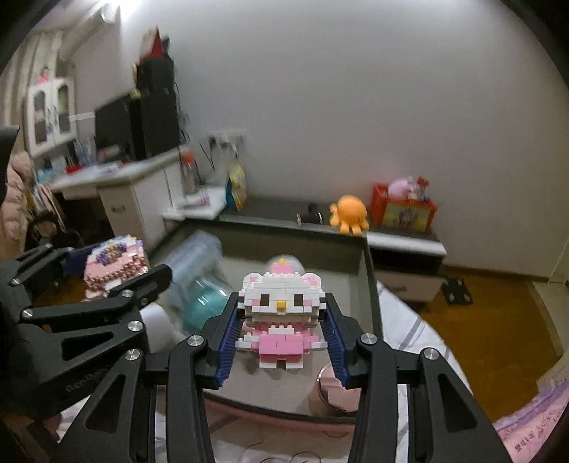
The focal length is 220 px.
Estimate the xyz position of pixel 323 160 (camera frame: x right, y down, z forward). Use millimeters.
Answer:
(234, -450, 1105)

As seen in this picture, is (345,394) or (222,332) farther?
(345,394)

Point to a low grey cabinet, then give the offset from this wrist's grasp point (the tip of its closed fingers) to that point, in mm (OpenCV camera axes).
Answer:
(402, 239), offset (584, -62, 805)

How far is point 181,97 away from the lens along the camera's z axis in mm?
1004

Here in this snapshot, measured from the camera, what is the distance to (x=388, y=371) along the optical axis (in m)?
0.056

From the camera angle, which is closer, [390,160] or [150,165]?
[150,165]

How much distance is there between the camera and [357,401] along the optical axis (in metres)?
0.116

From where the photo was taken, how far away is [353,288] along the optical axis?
0.897ft

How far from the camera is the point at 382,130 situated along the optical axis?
94.0cm

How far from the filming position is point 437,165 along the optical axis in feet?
3.132

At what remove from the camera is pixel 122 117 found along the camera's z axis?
94.6 cm

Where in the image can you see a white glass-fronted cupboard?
(52,114)

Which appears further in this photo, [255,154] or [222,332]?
[255,154]

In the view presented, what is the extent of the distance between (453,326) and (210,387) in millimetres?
1397

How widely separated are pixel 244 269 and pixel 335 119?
1.000 meters

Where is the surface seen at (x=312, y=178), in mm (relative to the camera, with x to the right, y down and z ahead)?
(178, -366, 1173)

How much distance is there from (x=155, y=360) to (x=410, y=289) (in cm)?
117.7

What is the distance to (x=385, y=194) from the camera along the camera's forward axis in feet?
3.316

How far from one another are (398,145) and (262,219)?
83.5cm
